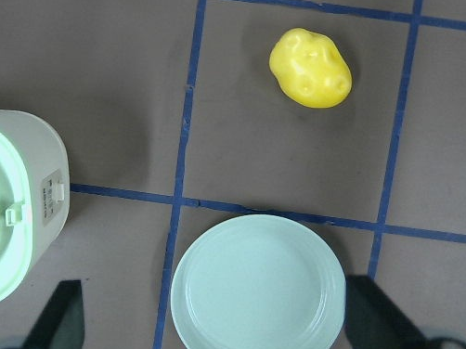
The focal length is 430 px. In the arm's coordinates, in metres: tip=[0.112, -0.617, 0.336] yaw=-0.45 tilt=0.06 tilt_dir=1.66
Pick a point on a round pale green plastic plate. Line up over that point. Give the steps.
Round pale green plastic plate: at (258, 284)
Going straight down, the gripper lands at: (199, 168)
Gap right in the image ≈ 0.067 m
Gap up in the image ≈ -0.138 m
Image right, in the arm's axes = (cos(yaw), sin(yaw)) = (cos(-0.45), sin(-0.45)) = (0.900, -0.435)
Image up, in the arm's axes = (-sin(yaw), cos(yaw)) = (0.435, 0.900)
Move = gap right × image right + gap up × image up = 0.067 × (0.900, -0.435) + (-0.138) × (0.435, 0.900) = (0.000, -0.153) m
Target = tip + move = (0.112, -0.617) + (0.000, -0.153) = (0.112, -0.770) m
Length of the move = √(0.000² + (-0.153)²) = 0.153 m
Lined up already (within 0.02 m)? 0.153 ≥ 0.02, so no
